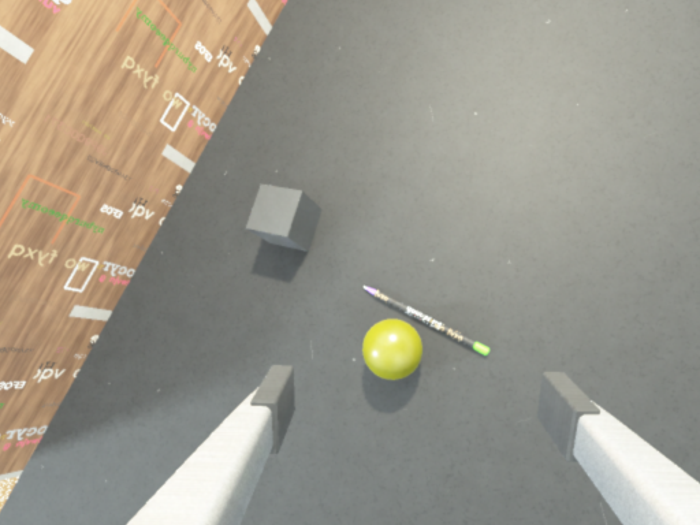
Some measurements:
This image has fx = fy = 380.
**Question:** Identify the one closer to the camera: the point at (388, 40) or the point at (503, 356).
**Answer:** the point at (503, 356)

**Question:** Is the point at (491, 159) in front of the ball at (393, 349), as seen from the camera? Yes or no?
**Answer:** no

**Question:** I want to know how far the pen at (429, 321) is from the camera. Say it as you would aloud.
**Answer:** three hundred seventy-five millimetres

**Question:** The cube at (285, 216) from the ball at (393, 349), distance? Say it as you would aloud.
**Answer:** one hundred eighty millimetres

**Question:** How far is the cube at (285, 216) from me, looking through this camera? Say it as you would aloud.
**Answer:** four hundred nine millimetres

